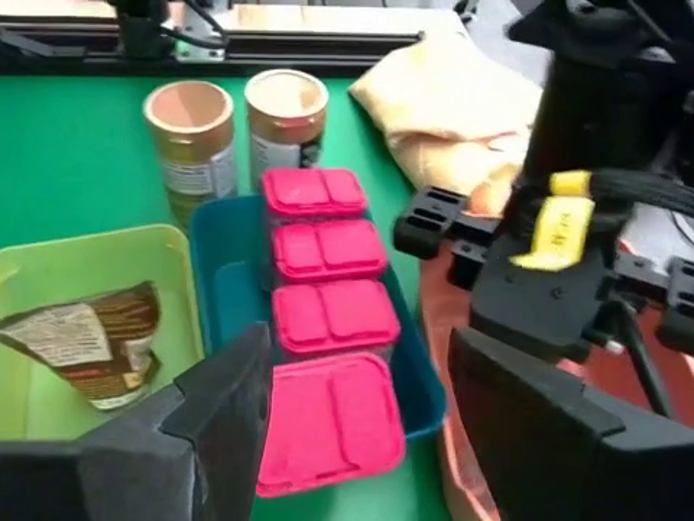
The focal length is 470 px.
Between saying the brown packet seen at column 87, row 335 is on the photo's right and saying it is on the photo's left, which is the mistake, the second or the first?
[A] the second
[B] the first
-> [B]
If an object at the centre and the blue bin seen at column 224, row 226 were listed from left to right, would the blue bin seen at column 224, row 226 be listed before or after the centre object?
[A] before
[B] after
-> [A]
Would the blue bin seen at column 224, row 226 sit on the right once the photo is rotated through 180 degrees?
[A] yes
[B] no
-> [A]
